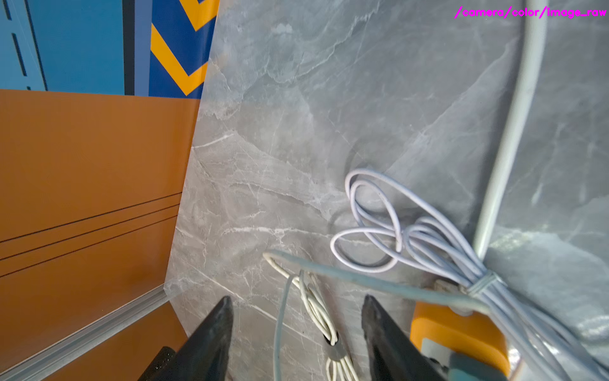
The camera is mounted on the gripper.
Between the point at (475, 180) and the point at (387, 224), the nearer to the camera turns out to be the point at (475, 180).
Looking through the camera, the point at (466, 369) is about 12.0 cm away.
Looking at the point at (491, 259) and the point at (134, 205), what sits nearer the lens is the point at (491, 259).
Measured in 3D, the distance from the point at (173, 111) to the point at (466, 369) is 40.4 cm.
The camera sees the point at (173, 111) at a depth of 32.4 cm.
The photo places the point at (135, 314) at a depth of 61.5 cm.
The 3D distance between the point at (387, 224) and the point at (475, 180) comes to 6.5 cm.
